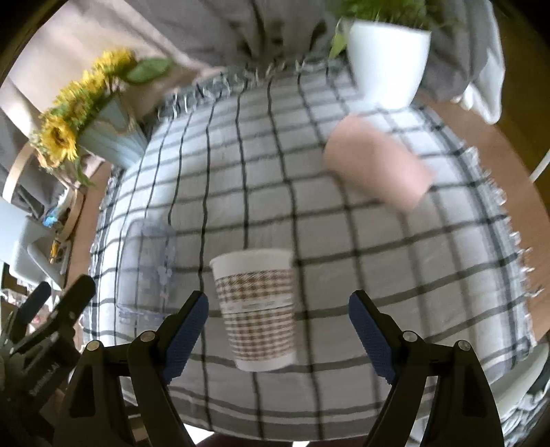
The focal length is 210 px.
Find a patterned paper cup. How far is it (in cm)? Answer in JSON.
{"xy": [253, 280], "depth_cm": 14.9}
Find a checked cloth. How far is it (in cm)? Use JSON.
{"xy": [233, 173], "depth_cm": 28.1}
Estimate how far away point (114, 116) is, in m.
0.27
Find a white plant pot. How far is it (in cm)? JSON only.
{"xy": [384, 83], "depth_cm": 22.8}
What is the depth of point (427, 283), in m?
0.17
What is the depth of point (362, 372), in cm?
15.4
